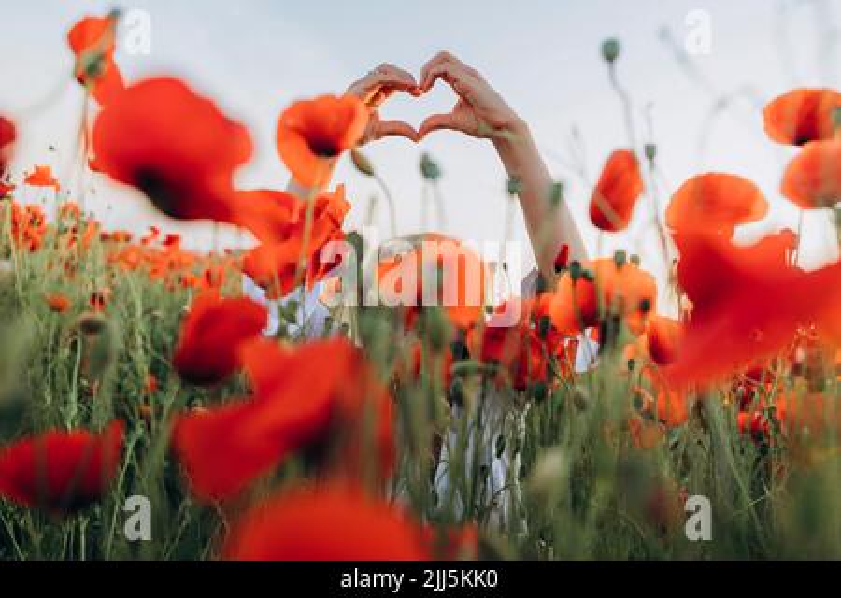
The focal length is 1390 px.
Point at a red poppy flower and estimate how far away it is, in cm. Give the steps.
Position in the image: (288, 417)
Endpoints: (178, 455), (382, 387)
Size in pixels = sqrt((382 - 178)^2 + (455 - 387)^2) = 215 px
Physical size ≈ 7.5 cm
Depth = focal length * physical size / size in pixels = 1390 * 7.5 / 215 = 48.5 cm
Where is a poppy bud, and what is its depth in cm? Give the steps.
Position in the image: (548, 477)
Endpoints: (537, 503), (559, 449)
Size in pixels = sqrt((559 - 537)^2 + (503 - 449)^2) = 58 px
Physical size ≈ 2.2 cm
Depth = focal length * physical size / size in pixels = 1390 * 2.2 / 58 = 52.7 cm
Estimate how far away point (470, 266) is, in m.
0.640
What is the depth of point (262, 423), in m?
0.477
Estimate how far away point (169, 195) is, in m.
0.567
